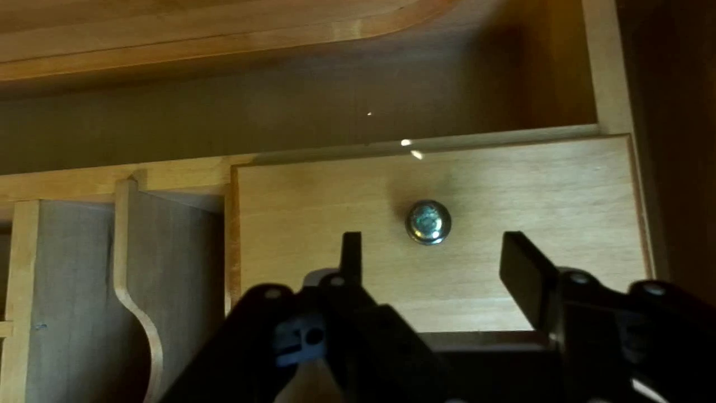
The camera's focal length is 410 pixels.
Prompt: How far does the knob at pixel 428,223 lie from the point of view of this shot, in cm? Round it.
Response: 19 centimetres

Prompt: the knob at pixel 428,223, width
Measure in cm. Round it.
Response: 2 centimetres

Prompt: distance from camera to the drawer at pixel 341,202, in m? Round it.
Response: 0.21 metres

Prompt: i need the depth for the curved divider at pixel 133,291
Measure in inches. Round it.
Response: 9 inches

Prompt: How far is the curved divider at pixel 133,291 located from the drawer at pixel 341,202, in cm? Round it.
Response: 14 centimetres

